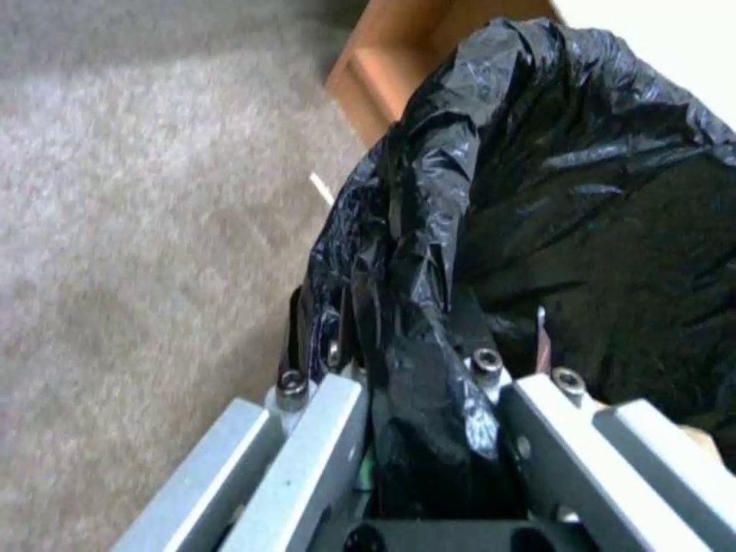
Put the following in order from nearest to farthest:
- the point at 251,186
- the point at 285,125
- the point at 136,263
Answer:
the point at 136,263 < the point at 251,186 < the point at 285,125

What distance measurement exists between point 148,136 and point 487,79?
0.35 m

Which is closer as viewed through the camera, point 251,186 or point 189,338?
point 189,338

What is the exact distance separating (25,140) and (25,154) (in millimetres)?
10

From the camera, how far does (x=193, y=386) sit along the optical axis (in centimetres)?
31.4

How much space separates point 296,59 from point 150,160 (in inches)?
10.89

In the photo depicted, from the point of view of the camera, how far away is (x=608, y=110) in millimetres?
160

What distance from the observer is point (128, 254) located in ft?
1.05

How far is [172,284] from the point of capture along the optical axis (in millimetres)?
333

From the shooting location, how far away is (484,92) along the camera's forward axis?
0.432 ft

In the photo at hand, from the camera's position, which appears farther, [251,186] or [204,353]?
[251,186]

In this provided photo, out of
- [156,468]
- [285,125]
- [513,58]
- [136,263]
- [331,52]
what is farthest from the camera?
[331,52]

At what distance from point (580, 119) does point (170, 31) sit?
0.45m

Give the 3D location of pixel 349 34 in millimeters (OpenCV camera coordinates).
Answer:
(-32, -332, 684)

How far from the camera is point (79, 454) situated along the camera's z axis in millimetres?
254

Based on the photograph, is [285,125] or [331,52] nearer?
[285,125]

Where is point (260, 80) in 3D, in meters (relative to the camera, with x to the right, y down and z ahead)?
(-0.142, -0.196, 0.498)

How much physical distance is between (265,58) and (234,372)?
344 millimetres

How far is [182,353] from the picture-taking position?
1.044 ft

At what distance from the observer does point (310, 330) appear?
124 mm

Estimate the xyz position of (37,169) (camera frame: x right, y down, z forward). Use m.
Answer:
(-0.265, -0.064, 0.298)

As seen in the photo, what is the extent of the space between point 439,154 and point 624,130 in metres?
0.10

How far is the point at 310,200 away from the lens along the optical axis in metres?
0.48
